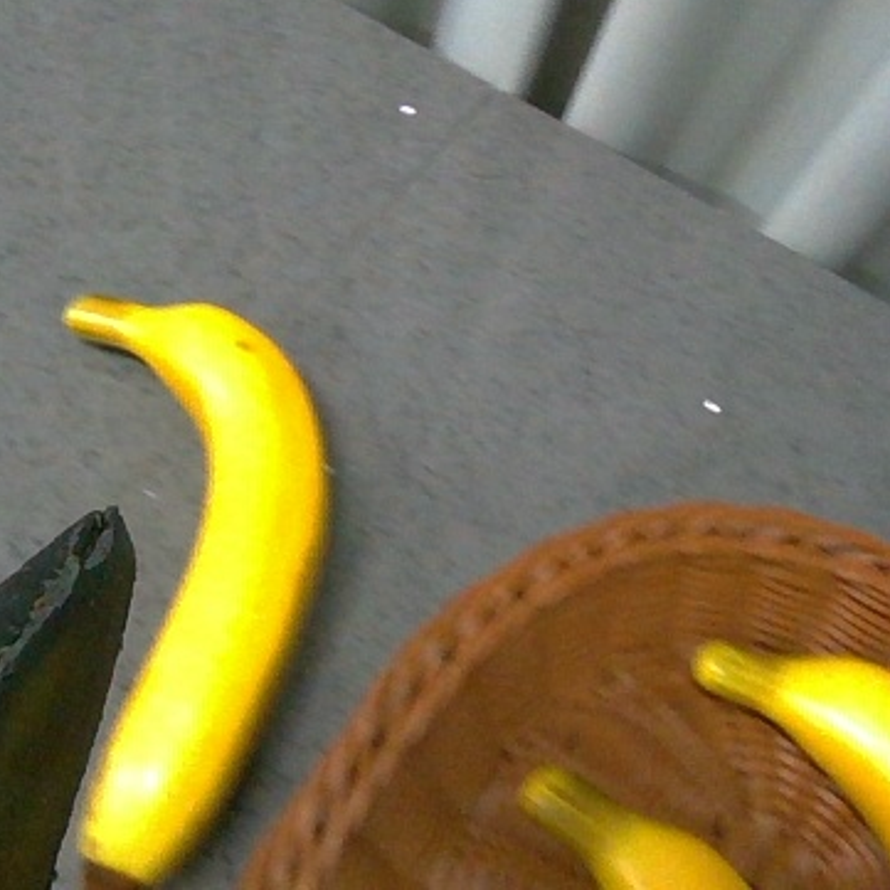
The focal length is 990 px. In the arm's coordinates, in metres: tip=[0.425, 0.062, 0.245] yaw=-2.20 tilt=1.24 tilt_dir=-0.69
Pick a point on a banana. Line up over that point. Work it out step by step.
Banana: at (191, 716)
Going straight down, the gripper lands at: (313, 865)
Error right in the picture ≈ -0.032 m
Error up in the picture ≈ 0.039 m
Picture right, in the arm's axes = (cos(yaw), sin(yaw)) = (cos(-2.20), sin(-2.20)) = (-0.589, -0.808)
Picture up, in the arm's axes = (-sin(yaw), cos(yaw)) = (0.808, -0.589)
Move = error right × picture right + error up × picture up = -0.032 × (-0.589, -0.808) + 0.039 × (0.808, -0.589) = (0.050, 0.003) m
New position = tip + move = (0.425, 0.062) + (0.050, 0.003) = (0.475, 0.065) m
Distance to move = √(0.050² + 0.003²) = 0.050 m
Lined up before the move (within 0.02 m)? 0.050 ≥ 0.02, so no
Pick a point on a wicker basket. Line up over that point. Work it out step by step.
Wicker basket: at (553, 661)
Going straight down, the gripper lands at: (313, 865)
Error right in the picture ≈ 0.072 m
Error up in the picture ≈ 0.065 m
Picture right, in the arm's axes = (cos(yaw), sin(yaw)) = (cos(-2.20), sin(-2.20)) = (-0.589, -0.808)
Picture up, in the arm's axes = (-sin(yaw), cos(yaw)) = (0.808, -0.589)
Move = error right × picture right + error up × picture up = 0.072 × (-0.589, -0.808) + 0.065 × (0.808, -0.589) = (0.010, -0.096) m
New position = tip + move = (0.425, 0.062) + (0.010, -0.096) = (0.435, -0.034) m
Distance to move = √(0.010² + (-0.096)²) = 0.097 m
Lined up before the move (within 0.02 m)? 0.097 ≥ 0.02, so no
